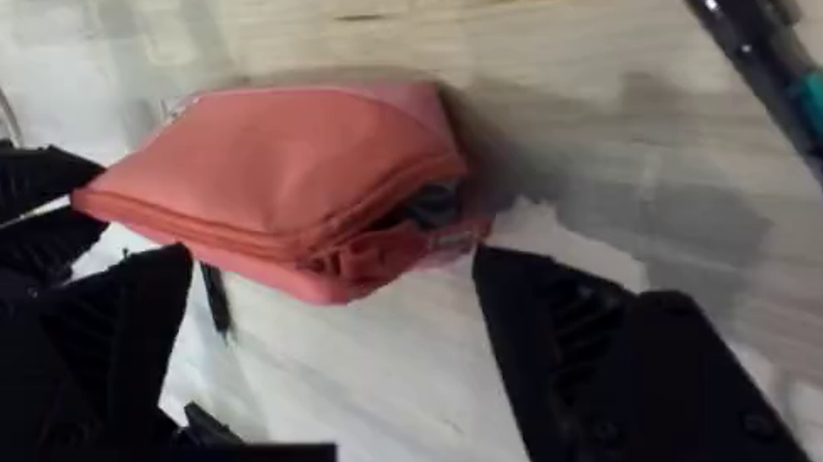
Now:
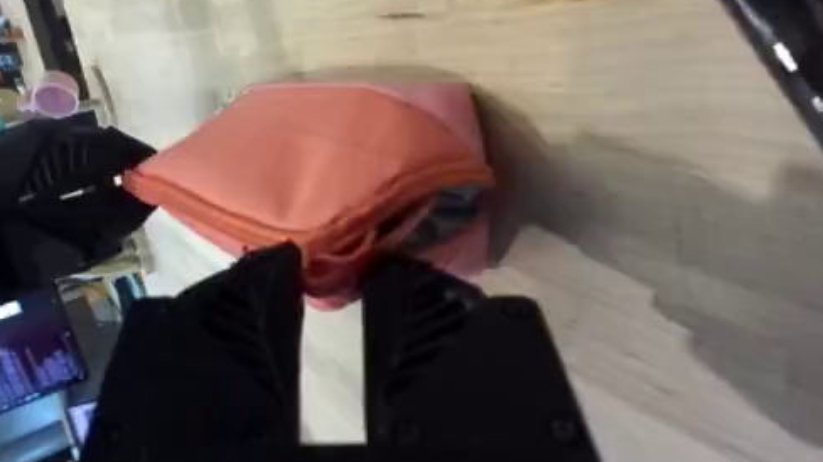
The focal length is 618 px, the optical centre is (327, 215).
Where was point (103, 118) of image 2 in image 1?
[10, 137]
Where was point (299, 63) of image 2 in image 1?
[245, 68]
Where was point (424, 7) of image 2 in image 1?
[383, 9]
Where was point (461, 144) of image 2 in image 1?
[437, 138]
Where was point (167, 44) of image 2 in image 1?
[85, 55]
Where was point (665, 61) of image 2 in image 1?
[628, 51]
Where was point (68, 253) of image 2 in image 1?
[19, 282]
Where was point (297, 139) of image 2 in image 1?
[274, 144]
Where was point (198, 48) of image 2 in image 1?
[123, 57]
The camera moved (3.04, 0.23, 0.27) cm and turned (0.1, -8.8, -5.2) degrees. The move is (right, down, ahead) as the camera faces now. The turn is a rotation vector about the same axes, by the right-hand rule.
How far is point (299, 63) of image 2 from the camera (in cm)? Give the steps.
In image 1: (245, 68)
Lens distortion: small
With the camera's turn undone = (245, 68) rotated by (-0.1, 8.8, 5.2) degrees = (354, 68)
Parallax in x = 354 - 299 = 55 px
Pixels from centre = 354 - 327 = 27 px
Depth = (focal length * move right - pixels from centre * move ahead) / parallax = (618 * 3.04 - 27 * 0.27) / 55 = (1878.72 - 7.29) / 55 = 1871.43 / 55 = 34.0 cm
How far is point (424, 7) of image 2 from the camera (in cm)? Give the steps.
In image 1: (383, 9)
Lens distortion: small
With the camera's turn undone = (383, 9) rotated by (-0.1, 8.8, 5.2) degrees = (500, 15)
Parallax in x = 500 - 424 = 76 px
Pixels from centre = 500 - 327 = 173 px
Depth = (focal length * move right - pixels from centre * move ahead) / parallax = (618 * 3.04 - 173 * 0.27) / 76 = (1878.72 - 46.71) / 76 = 1832.01 / 76 = 24.1 cm
